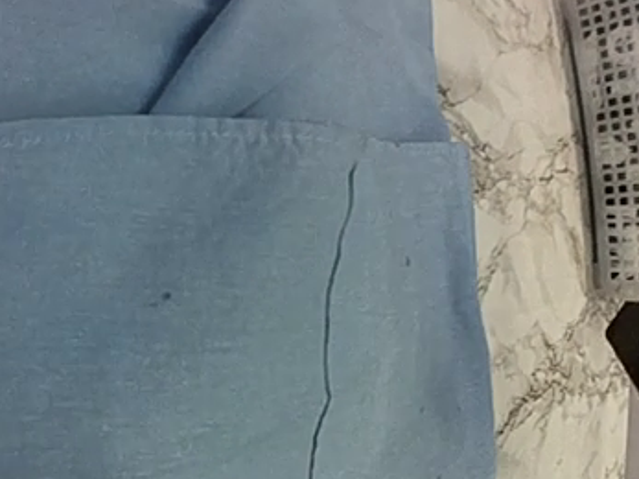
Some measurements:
**depth from camera for pixel (308,457)**
204 mm

**Estimate the distance between the camera and pixel (302,315).**
199 mm

**distance from camera to pixel (385,319)?**
234 mm

**is pixel (142,282) closer than 84 mm to the camera**
no

**distance camera pixel (153,376)**
160 mm

**Pixel (487,76) and pixel (4,467): which one is nearer to the camera?**
pixel (4,467)

